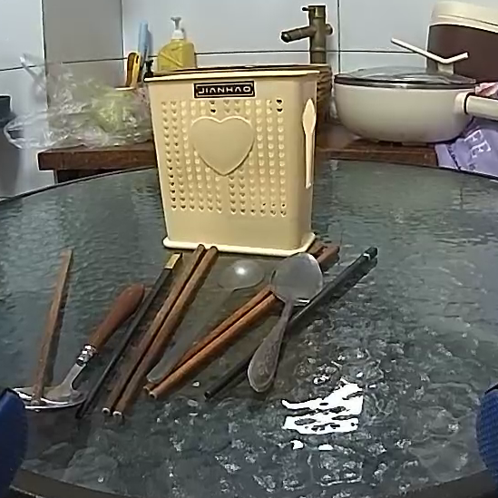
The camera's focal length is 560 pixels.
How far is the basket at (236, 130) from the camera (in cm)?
49.2
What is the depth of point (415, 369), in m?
0.302
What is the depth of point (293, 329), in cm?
35.9
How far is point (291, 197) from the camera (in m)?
0.466
